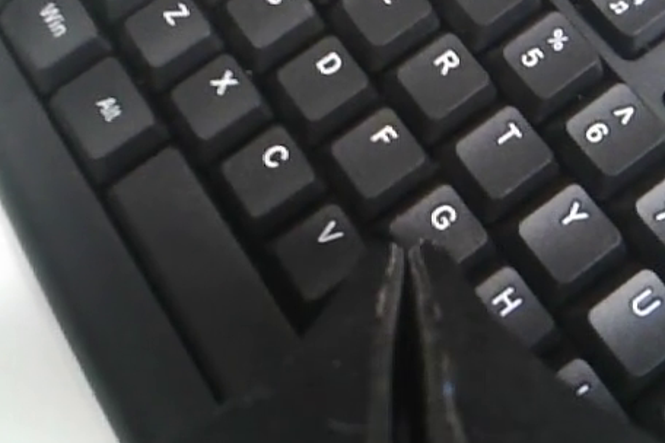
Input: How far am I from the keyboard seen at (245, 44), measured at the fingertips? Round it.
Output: about 7 cm
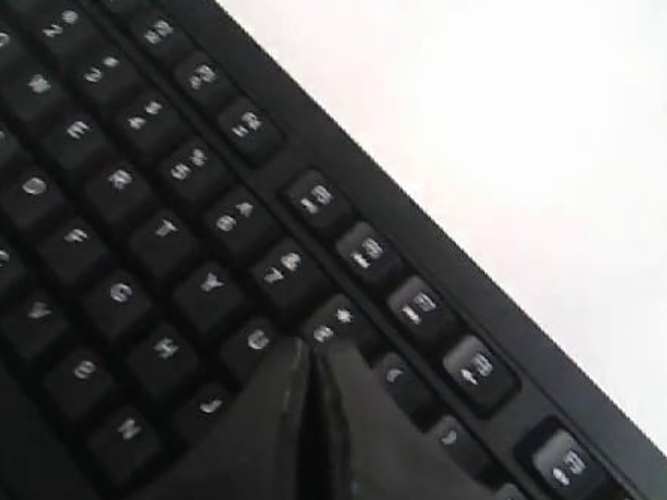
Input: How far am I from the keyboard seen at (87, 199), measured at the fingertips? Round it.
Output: about 11 cm
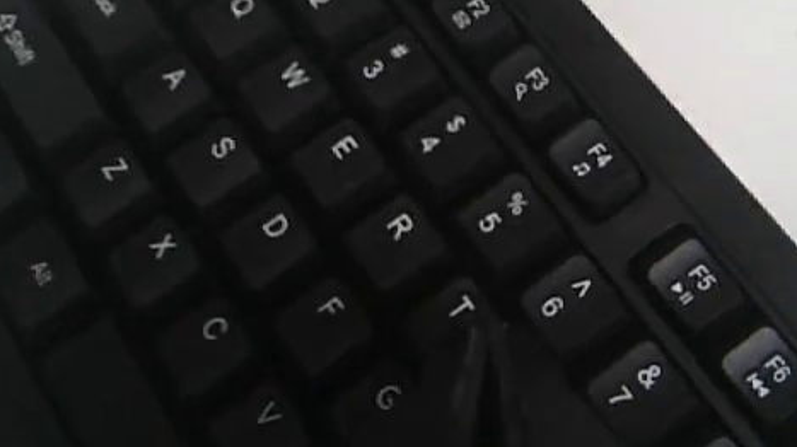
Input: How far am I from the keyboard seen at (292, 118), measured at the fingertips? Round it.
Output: about 7 cm
